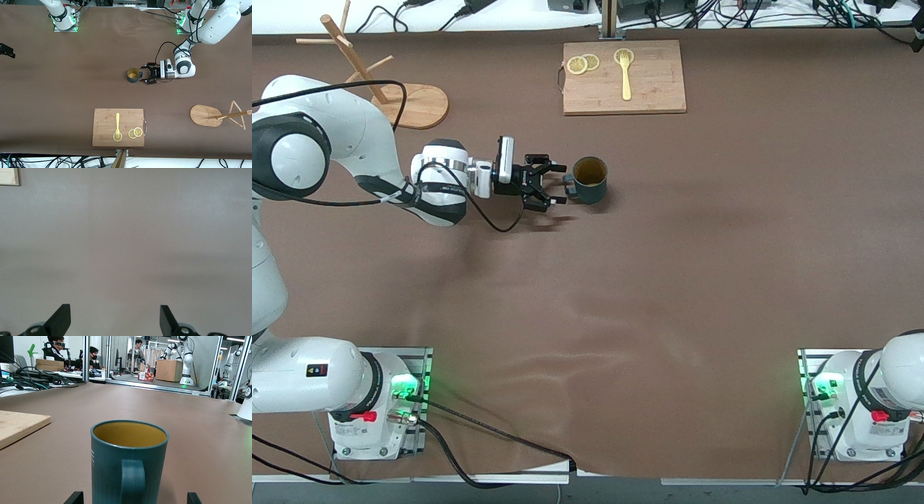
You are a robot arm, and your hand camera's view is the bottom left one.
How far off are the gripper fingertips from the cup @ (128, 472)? 0.040 m
